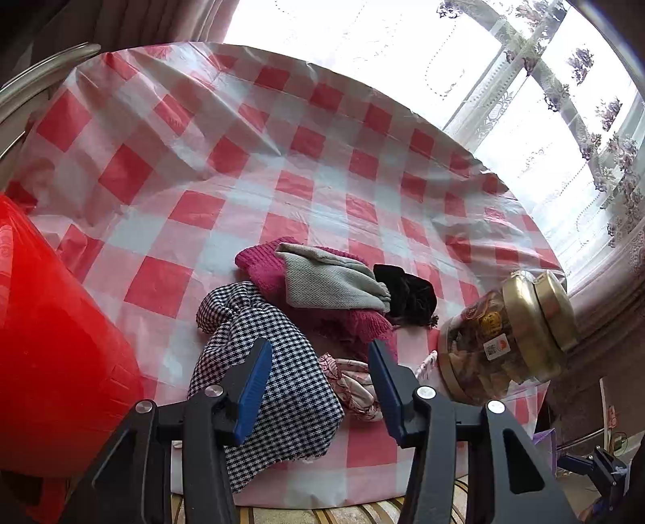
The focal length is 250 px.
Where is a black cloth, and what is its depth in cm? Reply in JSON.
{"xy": [410, 294], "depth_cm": 28.0}
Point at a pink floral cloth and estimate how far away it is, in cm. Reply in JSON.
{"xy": [355, 382], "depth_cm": 18.0}
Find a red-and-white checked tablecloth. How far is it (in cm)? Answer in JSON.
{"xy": [201, 161], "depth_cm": 28.2}
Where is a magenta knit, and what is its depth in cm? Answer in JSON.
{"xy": [262, 270], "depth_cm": 21.4}
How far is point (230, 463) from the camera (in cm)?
11.5
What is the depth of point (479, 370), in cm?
22.0
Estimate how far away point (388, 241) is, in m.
0.366
